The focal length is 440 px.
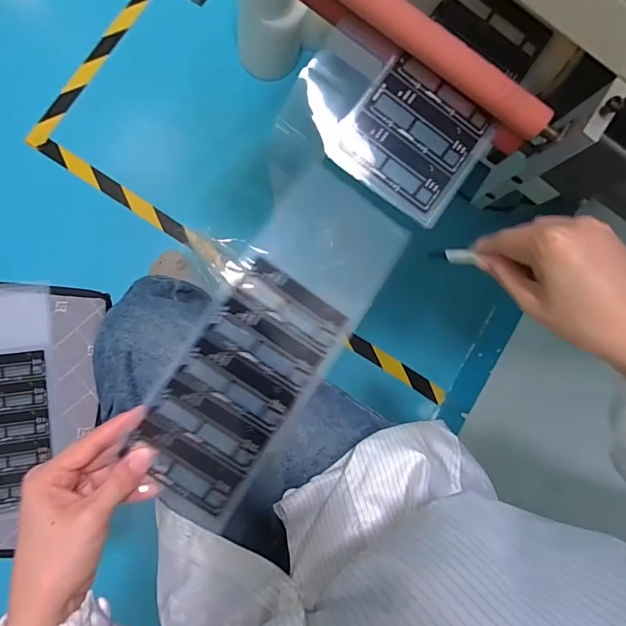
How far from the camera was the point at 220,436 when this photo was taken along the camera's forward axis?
0.331m

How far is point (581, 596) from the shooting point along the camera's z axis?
0.232m

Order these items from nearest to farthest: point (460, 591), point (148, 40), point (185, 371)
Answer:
point (460, 591), point (185, 371), point (148, 40)

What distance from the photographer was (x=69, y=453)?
30.0cm

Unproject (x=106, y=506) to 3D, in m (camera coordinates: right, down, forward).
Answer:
(-0.137, 0.129, 0.292)

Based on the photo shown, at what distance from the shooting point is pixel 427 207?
0.346m

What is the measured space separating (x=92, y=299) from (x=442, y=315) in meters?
0.774

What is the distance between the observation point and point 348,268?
1.108 meters

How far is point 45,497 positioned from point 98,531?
4.2 centimetres

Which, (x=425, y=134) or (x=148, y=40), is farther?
(x=148, y=40)

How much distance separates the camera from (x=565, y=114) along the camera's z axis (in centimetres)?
34.3

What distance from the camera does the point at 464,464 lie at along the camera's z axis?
48.1 cm

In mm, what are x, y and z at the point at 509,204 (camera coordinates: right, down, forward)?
(488, -269, 1106)

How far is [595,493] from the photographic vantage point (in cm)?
60.7

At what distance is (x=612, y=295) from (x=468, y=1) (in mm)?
256

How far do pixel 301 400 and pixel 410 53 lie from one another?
277mm

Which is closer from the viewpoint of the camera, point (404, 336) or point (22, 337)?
point (22, 337)

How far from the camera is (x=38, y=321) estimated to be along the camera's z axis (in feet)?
1.810

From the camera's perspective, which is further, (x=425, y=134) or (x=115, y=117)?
(x=115, y=117)

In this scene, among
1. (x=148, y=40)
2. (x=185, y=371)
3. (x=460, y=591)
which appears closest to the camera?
(x=460, y=591)

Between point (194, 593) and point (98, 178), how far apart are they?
90.8 cm

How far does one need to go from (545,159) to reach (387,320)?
73.9 centimetres

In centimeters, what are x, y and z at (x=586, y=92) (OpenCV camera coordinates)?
(19.9, -16.1, 32.5)
